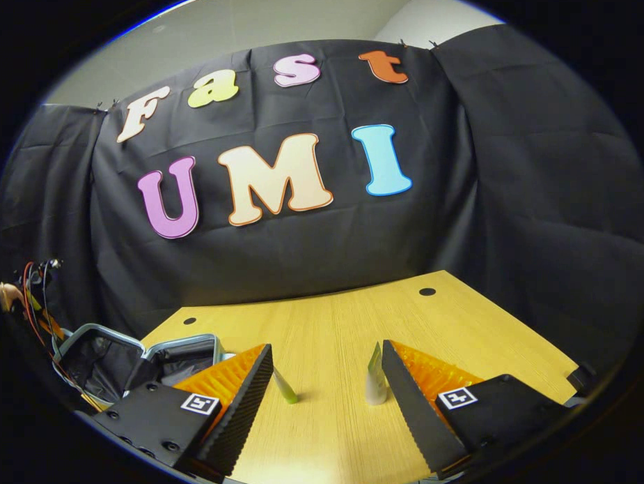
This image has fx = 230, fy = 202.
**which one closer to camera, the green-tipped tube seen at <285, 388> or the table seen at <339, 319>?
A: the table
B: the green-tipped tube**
B

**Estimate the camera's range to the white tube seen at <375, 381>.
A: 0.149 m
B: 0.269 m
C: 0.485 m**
B

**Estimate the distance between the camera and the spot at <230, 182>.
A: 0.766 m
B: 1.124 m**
A

